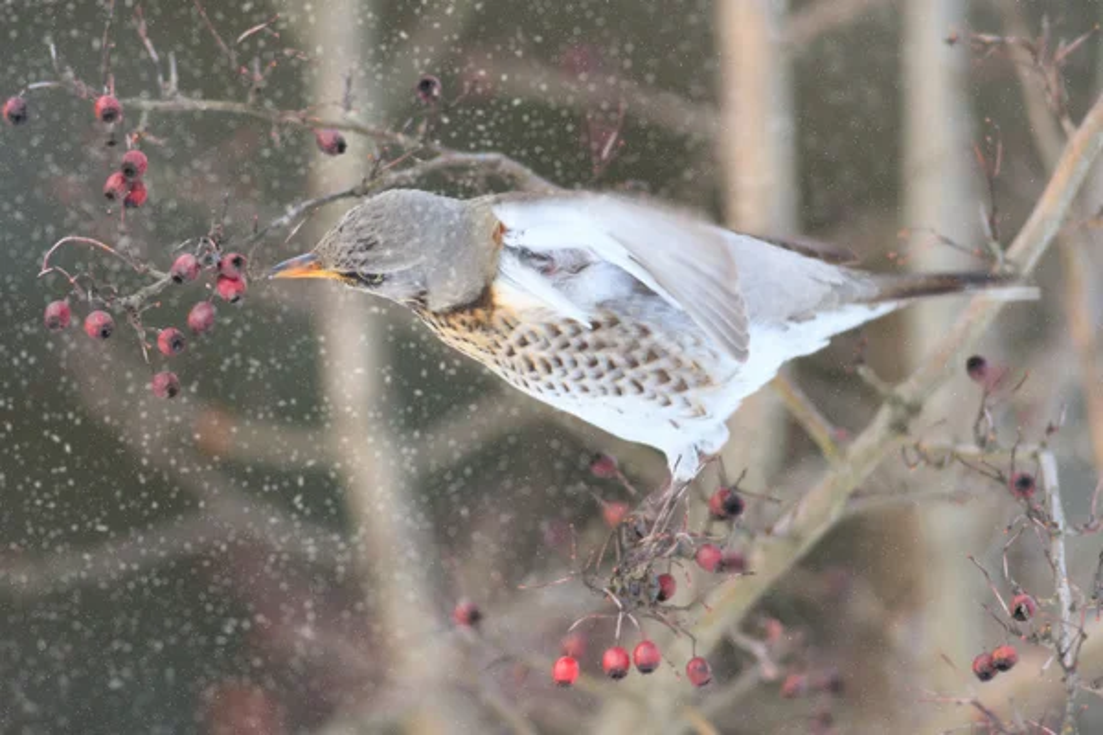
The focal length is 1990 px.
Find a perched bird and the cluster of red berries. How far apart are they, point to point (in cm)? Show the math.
Perched bird: at (614, 300), depth ≈ 66.2 cm
Cluster of red berries: at (168, 335), depth ≈ 65.0 cm
Gap across the image ≈ 14.7 cm
Depth gap = 66.2 − 65.0 = 1.2 cm
Straight-line distance = √(gap across the image² + depth gap²) = √(14.7² + 1.2²) = 14.7 cm
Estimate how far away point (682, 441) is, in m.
0.699
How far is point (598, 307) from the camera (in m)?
0.658
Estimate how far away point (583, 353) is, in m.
0.656
